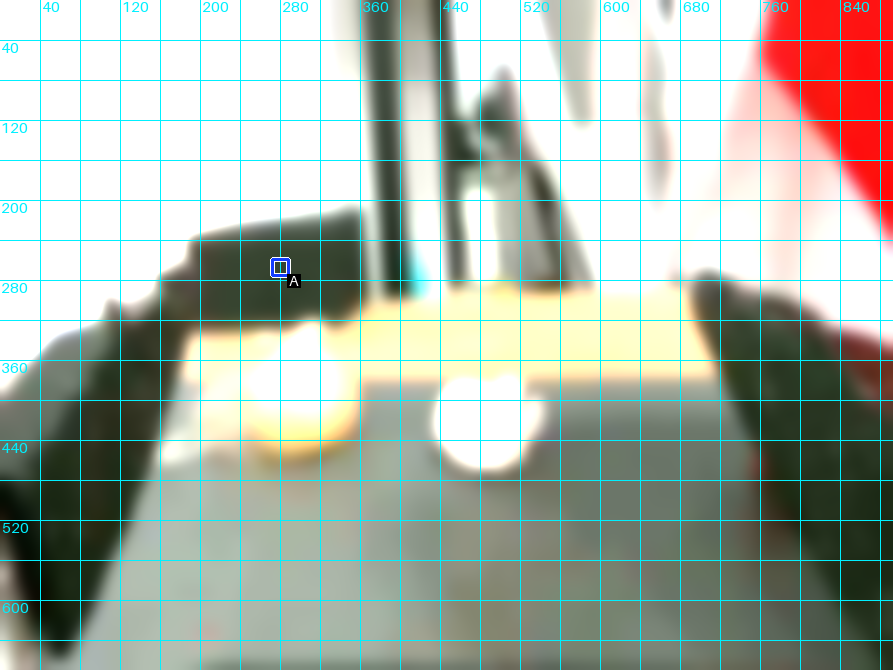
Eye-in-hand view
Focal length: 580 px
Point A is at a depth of 0.669 metres.
